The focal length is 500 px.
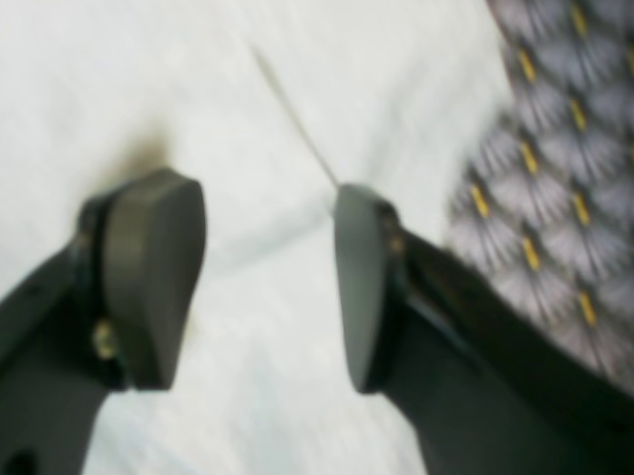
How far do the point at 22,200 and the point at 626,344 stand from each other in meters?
0.23

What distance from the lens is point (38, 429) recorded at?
6.8 centimetres

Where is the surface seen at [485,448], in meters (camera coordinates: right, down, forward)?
(0.022, 0.028, 0.069)

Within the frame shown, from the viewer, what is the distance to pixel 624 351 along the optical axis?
0.20 metres

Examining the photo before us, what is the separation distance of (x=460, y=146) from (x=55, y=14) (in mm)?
170

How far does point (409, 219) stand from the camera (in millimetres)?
195

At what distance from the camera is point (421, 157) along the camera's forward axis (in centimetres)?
19.8

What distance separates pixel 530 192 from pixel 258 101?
0.11 metres

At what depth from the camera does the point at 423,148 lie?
7.82 inches

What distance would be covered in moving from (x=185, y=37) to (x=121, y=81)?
0.101 ft

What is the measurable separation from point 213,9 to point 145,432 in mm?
168

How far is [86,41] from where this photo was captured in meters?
0.19

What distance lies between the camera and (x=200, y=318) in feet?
0.61

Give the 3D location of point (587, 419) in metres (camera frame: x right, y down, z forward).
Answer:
(0.030, 0.020, 0.058)

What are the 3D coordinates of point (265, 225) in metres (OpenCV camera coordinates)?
(-0.020, -0.005, 0.191)

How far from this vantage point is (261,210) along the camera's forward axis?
0.19m

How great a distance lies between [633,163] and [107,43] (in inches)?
8.17

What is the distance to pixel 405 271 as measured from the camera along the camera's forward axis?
0.09 metres
